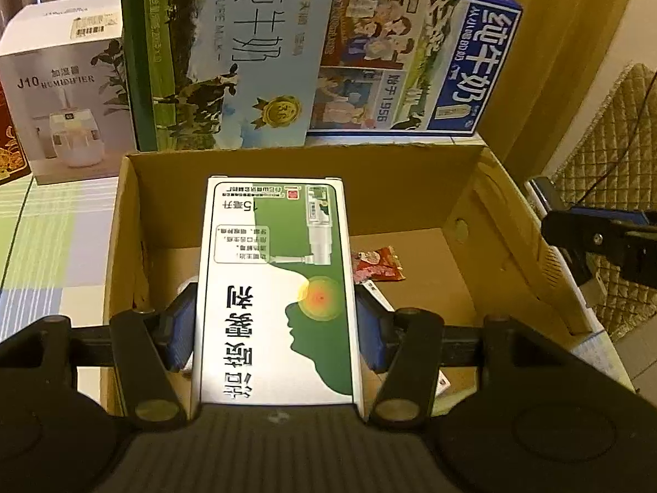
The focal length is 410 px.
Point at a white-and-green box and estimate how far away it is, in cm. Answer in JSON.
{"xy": [278, 290], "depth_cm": 13.7}
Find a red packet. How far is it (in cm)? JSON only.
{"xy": [377, 265], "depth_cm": 40.8}
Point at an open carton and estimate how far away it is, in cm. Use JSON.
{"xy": [498, 196], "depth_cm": 34.9}
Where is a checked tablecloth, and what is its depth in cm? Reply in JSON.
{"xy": [13, 240], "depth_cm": 38.8}
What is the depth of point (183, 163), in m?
0.326
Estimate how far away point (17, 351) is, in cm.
7.3
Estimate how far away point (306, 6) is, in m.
0.374
